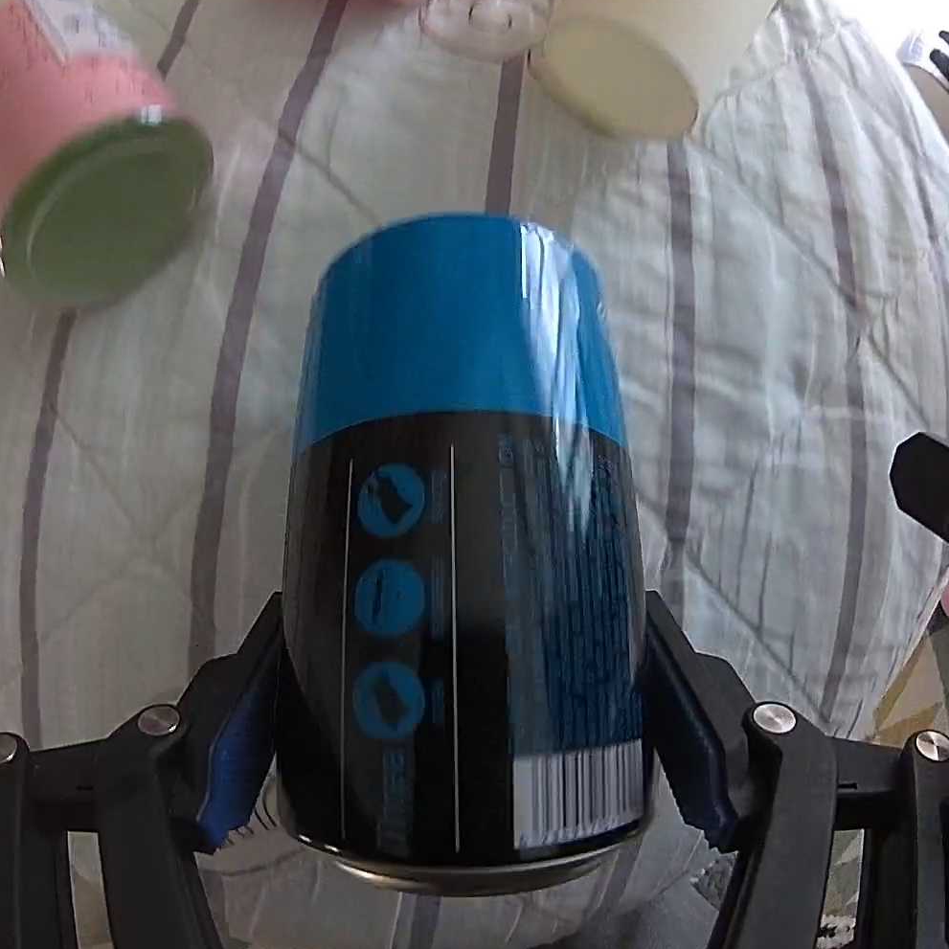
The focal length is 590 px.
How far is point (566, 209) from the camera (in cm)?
17.0
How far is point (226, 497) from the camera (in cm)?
15.0
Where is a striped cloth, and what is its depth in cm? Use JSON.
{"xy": [56, 499], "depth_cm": 14.5}
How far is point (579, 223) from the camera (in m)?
0.169
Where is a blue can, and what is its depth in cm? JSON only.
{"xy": [461, 715], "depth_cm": 7.4}
